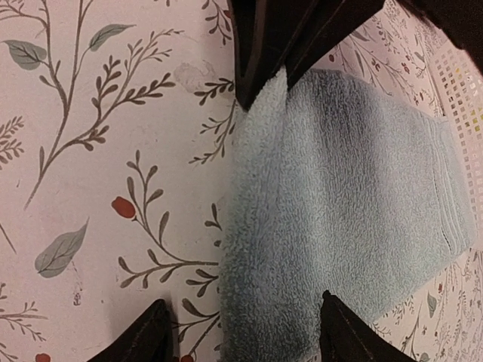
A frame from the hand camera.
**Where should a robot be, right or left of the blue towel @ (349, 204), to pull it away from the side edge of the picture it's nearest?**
left

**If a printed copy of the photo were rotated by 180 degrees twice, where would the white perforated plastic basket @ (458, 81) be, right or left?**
right

